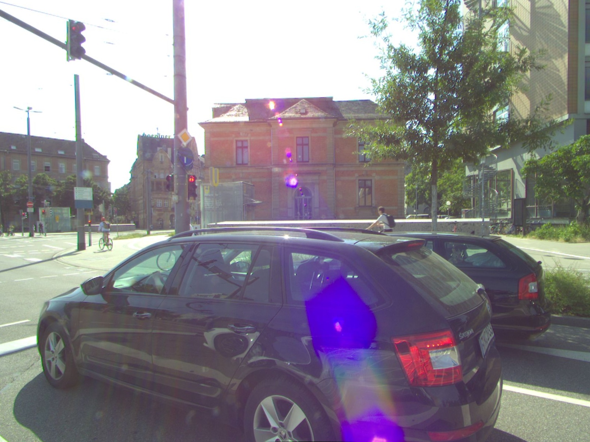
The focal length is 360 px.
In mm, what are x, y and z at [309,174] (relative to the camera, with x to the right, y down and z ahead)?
(1466, -4314, 35224)

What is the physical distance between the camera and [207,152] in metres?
37.1

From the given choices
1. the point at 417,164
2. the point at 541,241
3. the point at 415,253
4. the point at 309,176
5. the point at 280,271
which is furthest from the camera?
the point at 309,176

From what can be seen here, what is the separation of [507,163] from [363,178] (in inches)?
503

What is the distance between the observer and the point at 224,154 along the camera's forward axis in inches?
1457

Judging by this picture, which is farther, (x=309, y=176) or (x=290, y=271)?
(x=309, y=176)

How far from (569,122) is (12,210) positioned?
93.2 m

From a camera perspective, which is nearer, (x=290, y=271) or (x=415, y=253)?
(x=415, y=253)

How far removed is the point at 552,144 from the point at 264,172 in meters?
31.6

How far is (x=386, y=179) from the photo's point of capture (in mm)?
35592

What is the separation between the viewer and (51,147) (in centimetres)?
8145

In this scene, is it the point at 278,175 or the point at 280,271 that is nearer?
the point at 280,271

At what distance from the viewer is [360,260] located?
2.07m

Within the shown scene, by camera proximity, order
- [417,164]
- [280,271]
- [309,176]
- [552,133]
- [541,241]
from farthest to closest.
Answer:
[309,176] > [541,241] > [417,164] > [552,133] > [280,271]

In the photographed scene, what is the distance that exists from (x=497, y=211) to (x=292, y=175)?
61.4ft

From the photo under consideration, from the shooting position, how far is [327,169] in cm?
3529

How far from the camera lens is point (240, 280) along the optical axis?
424cm

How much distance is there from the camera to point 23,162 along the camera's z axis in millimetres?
77100

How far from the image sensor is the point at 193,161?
480 inches

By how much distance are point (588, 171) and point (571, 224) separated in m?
4.59

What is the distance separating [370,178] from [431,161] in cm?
2889

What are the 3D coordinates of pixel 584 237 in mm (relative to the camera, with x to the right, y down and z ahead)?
(16001, 895, 19334)

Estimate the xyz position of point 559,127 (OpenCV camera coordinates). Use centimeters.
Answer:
(449, -153, 599)
